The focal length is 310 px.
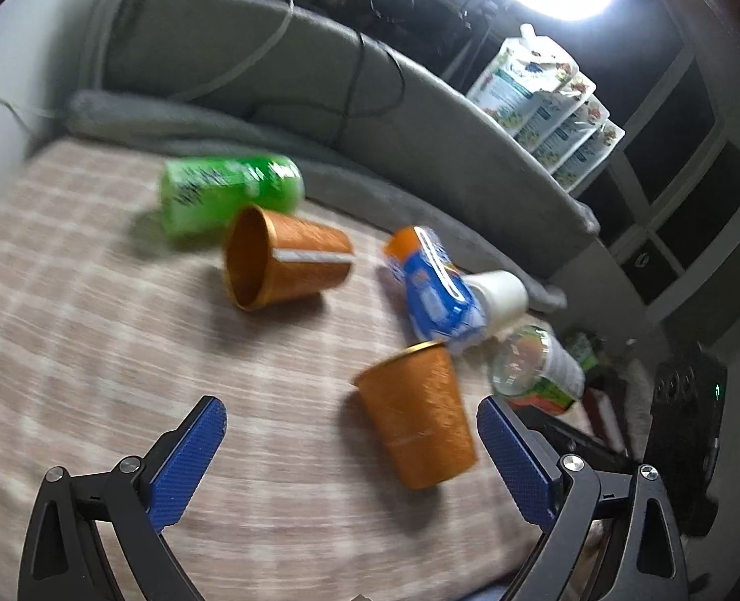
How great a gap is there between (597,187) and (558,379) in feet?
4.99

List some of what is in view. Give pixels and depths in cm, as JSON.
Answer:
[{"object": "green bottle", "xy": [227, 190], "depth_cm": 20.3}, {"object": "white cup", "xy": [501, 294], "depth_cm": 30.8}, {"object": "blue-and-orange bottle", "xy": [435, 287], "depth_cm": 27.1}, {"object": "grey cushion", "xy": [308, 90], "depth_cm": 28.3}]

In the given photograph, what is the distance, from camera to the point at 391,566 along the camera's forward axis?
14.3 cm

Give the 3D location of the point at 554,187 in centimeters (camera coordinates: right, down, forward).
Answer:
(28.9, -17.7, 40.1)

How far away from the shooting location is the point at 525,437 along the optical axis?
0.08m

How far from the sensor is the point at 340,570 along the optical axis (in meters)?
0.13

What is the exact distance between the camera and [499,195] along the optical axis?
410 millimetres

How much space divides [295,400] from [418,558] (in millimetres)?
142

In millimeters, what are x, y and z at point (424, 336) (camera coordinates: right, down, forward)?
(48, 31, 273)

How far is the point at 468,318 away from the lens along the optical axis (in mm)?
254

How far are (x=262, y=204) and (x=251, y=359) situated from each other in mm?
121

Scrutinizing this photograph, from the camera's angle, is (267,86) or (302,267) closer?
(302,267)

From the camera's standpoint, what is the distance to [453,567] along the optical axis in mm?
159

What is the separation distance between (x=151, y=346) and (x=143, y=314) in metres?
0.02

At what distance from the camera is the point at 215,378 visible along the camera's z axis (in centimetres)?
16.8

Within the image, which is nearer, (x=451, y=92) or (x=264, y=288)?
(x=264, y=288)

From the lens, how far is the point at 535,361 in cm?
27.9

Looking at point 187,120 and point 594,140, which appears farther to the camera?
point 594,140
